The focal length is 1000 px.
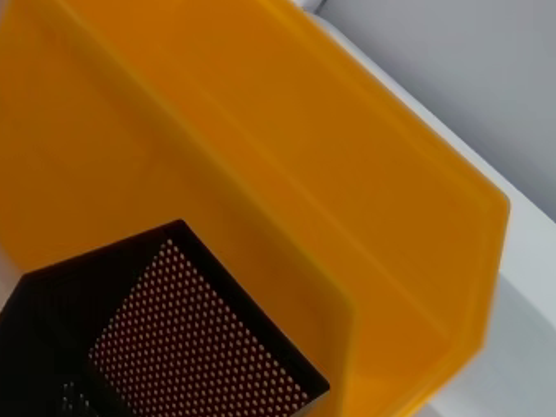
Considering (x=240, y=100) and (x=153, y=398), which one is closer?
(x=153, y=398)

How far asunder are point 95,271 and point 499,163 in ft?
1.754

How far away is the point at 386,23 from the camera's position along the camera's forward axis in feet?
2.602

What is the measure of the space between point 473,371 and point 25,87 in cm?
29.7

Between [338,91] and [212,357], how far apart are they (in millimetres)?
170

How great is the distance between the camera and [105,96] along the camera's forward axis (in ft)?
1.152

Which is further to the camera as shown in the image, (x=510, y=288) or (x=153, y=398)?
(x=510, y=288)

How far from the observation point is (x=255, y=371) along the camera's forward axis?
310mm

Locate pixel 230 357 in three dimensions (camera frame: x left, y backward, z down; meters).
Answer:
(0.015, -0.314, 0.047)

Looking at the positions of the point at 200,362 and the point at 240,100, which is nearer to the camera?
the point at 200,362

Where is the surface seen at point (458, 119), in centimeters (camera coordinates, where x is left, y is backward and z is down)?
(-13.7, -78.6, -6.8)

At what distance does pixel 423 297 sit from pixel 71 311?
191mm

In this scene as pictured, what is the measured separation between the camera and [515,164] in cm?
77.3

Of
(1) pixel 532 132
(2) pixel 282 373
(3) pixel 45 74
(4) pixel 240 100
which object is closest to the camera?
(2) pixel 282 373

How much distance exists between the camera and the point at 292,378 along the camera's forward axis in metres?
0.303

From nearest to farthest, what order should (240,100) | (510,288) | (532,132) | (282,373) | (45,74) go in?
(282,373)
(45,74)
(240,100)
(510,288)
(532,132)

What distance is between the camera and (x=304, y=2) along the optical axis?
78.5 cm

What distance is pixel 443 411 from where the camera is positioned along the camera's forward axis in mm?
510

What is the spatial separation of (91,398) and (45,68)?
155 millimetres

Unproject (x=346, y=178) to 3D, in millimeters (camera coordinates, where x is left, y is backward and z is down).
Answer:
(-31, -452, -14)

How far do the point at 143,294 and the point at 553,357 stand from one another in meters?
0.347

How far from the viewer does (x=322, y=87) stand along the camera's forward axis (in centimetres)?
45.1

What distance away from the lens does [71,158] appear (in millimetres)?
374
